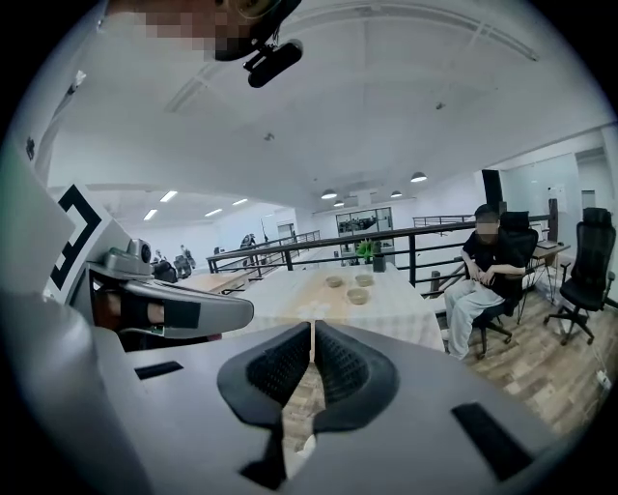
measured depth of the spot at (x=318, y=308): 28.2 inches
camera depth of the spot at (x=410, y=318): 20.6 inches
the spot at (x=340, y=354) distance from lens: 2.9 inches
lens-to-spot at (x=356, y=323) distance: 23.2 inches
est. distance the spot at (x=318, y=308) to the spot at (x=205, y=149): 120.5 inches
farther from camera (the spot at (x=350, y=283) vs the spot at (x=205, y=149)): the spot at (x=205, y=149)
sensor-to-spot at (x=295, y=276) distance: 49.2 inches
